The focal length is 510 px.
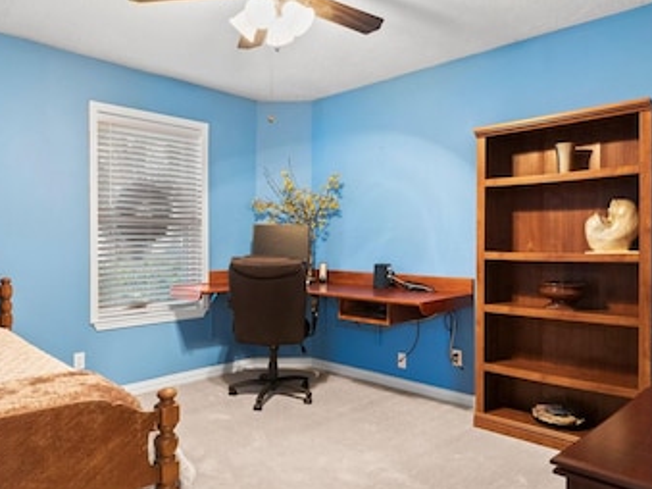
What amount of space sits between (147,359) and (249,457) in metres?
1.51

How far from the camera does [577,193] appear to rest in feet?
9.83

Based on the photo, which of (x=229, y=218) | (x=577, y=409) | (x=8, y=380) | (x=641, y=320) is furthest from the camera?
(x=229, y=218)

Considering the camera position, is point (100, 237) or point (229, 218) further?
point (229, 218)

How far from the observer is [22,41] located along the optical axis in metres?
3.17

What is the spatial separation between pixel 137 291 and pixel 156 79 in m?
1.62

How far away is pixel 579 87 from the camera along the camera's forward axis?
308cm

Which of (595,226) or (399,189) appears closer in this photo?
(595,226)

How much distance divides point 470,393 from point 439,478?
1199mm

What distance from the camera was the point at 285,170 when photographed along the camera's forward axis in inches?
180

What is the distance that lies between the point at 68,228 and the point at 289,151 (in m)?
1.98

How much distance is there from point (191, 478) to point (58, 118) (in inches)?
105

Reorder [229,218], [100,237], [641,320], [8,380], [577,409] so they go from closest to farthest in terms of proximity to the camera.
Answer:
[8,380] < [641,320] < [577,409] < [100,237] < [229,218]

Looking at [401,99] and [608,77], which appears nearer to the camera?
[608,77]

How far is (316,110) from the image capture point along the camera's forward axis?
4515mm

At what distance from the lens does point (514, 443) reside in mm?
2866

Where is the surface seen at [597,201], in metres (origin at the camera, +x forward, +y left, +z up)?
(2.92, -1.53, 0.24)

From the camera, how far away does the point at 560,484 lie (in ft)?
7.85

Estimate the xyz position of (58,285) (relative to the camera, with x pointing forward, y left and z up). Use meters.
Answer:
(3.34, 1.80, -0.28)

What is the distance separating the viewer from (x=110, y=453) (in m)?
1.49

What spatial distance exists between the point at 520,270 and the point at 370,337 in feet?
4.48

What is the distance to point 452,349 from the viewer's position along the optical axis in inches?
143

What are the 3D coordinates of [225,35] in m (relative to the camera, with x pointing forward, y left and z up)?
(3.16, 0.63, 1.30)
